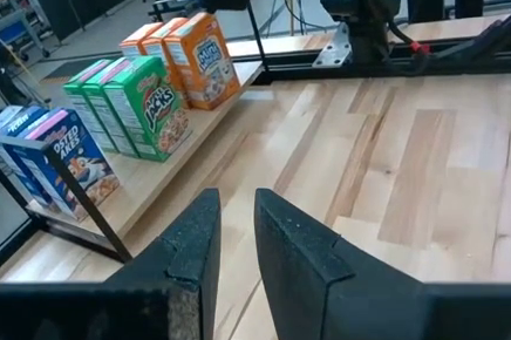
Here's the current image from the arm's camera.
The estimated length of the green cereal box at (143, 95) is 14.3 centimetres.
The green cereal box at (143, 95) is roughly 8.1 centimetres across.
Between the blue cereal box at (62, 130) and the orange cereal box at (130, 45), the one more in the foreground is the blue cereal box.
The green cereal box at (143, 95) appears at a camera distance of 47.3 centimetres.
